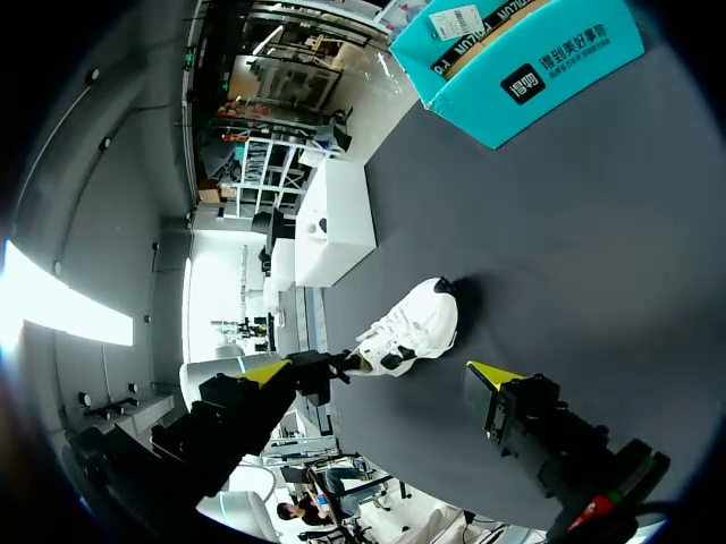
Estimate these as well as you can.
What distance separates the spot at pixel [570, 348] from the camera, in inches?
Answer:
8.8 inches
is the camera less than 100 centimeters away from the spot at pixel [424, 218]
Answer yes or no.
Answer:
Yes
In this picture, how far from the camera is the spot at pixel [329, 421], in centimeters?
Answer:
118.2 centimeters
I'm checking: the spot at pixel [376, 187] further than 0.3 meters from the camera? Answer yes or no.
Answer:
Yes
